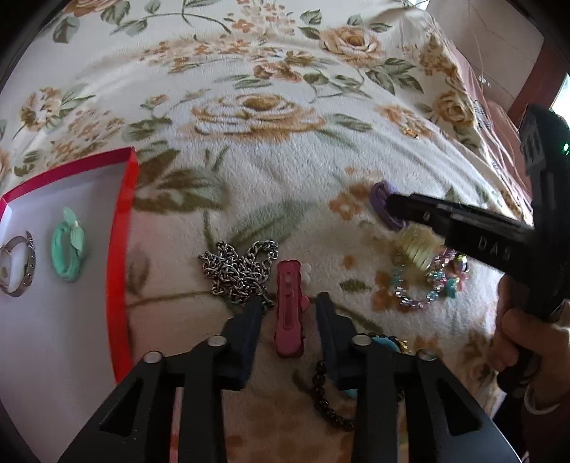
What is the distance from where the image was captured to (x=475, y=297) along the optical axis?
6.27 inches

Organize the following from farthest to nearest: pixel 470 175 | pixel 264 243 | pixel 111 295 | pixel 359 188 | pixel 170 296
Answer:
pixel 470 175
pixel 359 188
pixel 264 243
pixel 170 296
pixel 111 295

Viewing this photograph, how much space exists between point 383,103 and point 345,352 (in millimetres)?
449

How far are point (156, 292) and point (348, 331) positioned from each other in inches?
4.71

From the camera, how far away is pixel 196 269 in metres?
0.139

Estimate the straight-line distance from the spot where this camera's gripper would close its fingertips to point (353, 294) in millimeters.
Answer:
48

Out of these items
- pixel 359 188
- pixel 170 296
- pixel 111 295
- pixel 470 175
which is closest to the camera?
pixel 111 295

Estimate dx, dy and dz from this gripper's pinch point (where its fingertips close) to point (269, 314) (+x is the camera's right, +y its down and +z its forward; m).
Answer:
(-0.011, 0.010, 0.002)

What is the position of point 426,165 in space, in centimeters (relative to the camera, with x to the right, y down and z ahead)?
(18.9, -10.6, 24.9)

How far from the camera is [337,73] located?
1.215ft

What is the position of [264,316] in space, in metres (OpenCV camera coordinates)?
(-0.015, 0.046, 0.131)

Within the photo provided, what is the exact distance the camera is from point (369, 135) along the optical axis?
0.253 metres

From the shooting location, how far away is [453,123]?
0.416m

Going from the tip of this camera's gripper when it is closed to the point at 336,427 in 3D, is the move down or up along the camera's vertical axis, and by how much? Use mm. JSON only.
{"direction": "down", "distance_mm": 77}

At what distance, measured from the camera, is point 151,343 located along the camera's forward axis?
108 mm

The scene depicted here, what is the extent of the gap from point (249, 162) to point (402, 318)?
0.181 metres

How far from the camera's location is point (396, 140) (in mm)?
267

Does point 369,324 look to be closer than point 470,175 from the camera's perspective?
Yes

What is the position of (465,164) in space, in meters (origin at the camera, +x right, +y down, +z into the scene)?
(0.322, -0.142, 0.289)

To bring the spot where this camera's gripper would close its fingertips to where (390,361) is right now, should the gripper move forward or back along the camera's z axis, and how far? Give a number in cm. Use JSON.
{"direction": "back", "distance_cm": 6.6}

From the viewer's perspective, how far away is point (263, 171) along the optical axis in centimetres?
18.7

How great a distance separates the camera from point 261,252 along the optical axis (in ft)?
0.499

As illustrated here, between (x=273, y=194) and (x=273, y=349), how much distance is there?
0.117 m

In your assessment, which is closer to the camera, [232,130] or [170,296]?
[170,296]

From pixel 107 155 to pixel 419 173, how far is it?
34.6cm

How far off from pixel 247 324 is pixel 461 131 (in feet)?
2.219

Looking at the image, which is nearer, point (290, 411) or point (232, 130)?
point (290, 411)
